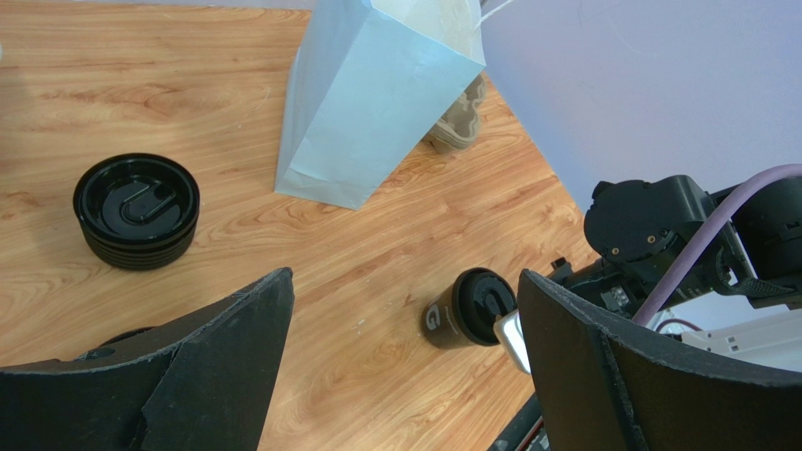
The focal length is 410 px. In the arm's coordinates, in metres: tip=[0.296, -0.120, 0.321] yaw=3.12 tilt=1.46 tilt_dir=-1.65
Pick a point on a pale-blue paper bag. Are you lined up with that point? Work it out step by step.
Pale-blue paper bag: at (367, 113)
Where the gripper would land if it went straight down: (244, 406)
Error right in the picture ≈ 0.029 m
Error up in the picture ≈ 0.239 m
Picture right, in the arm's axes = (cos(yaw), sin(yaw)) = (cos(3.12), sin(3.12)) = (-1.000, 0.022)
Picture up, in the arm's axes = (-sin(yaw), cos(yaw)) = (-0.022, -1.000)
Move = error right × picture right + error up × picture up = 0.029 × (-1.000, 0.022) + 0.239 × (-0.022, -1.000) = (-0.034, -0.238) m
Target = tip + move = (0.296, -0.120) + (-0.034, -0.238) = (0.262, -0.358) m
Distance to move = √((-0.034)² + (-0.238)²) = 0.240 m
Lined up (within 0.02 m)? 0.240 ≥ 0.02, so no
